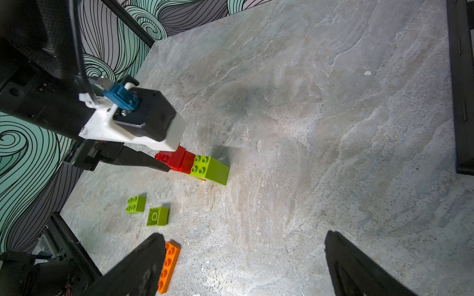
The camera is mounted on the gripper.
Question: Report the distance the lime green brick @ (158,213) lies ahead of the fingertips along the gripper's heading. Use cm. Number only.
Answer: 16.3

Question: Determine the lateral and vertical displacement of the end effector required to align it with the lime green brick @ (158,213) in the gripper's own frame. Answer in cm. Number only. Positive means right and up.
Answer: [-15.7, -15.6]

